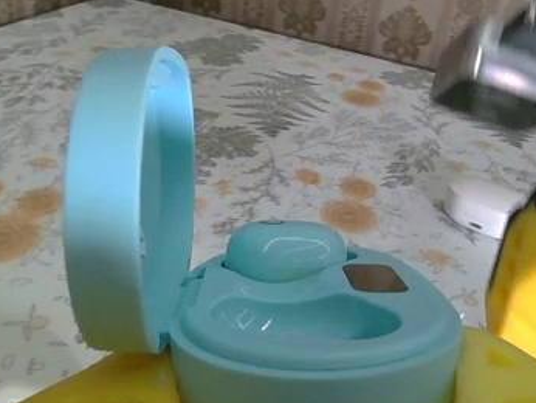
The distance between the lens and the charging case at (313, 347) is 0.067 m.
Relative to the camera, the earbud sits at a depth of 0.093 m.
The depth of the lid is 0.062 m.
